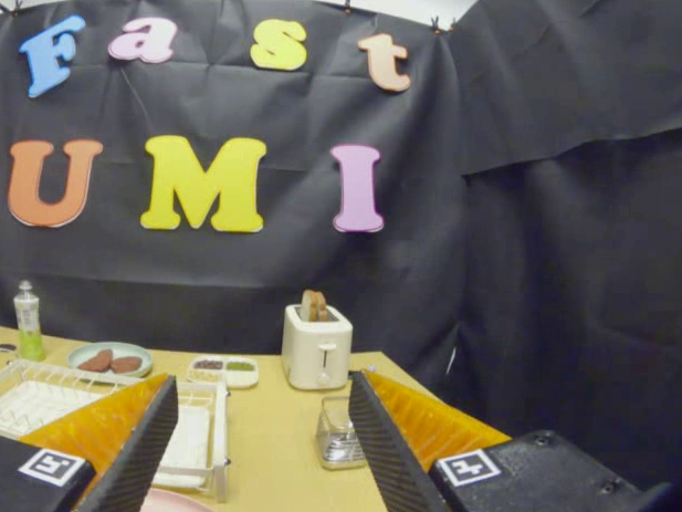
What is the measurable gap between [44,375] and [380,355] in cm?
82.8

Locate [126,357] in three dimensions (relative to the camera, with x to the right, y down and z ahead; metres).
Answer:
(-0.466, 0.273, 0.664)

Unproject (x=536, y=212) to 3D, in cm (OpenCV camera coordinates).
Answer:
(55.2, -12.5, 87.3)

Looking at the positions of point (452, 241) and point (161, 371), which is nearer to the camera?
point (161, 371)

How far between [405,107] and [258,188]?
60.2 cm

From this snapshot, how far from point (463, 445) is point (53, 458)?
0.373ft

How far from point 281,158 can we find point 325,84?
1.118ft

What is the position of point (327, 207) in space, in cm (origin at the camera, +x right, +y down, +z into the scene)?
(-3.7, -16.4, 104.8)

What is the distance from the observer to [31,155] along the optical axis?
71.7 centimetres

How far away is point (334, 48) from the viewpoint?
1046 mm

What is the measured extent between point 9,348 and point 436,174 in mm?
1415

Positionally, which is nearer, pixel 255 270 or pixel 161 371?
pixel 161 371

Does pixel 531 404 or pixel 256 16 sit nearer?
pixel 531 404

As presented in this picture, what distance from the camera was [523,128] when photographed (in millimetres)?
864

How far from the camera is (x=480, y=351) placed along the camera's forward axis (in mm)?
1077

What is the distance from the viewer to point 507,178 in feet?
3.213

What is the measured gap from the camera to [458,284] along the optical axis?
119.8 centimetres

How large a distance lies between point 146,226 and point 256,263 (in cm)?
33.7

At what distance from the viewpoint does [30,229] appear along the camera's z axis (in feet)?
2.398

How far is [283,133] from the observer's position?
1005 mm

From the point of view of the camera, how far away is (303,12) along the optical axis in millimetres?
998
